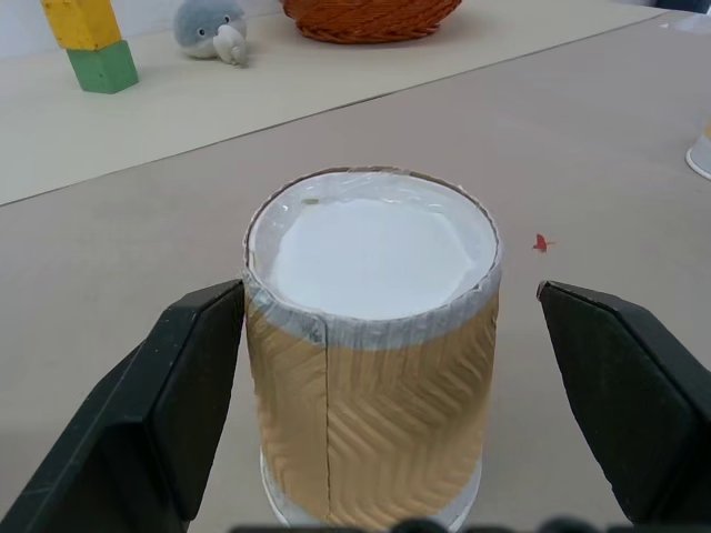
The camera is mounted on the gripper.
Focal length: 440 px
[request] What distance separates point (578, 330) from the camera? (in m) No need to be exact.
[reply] 0.09
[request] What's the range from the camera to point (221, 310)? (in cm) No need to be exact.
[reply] 9
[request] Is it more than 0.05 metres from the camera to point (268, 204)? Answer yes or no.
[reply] yes
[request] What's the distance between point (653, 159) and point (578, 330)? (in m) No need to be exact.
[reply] 0.26
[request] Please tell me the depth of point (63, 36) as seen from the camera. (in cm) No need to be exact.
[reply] 37
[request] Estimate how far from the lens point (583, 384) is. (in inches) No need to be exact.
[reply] 3
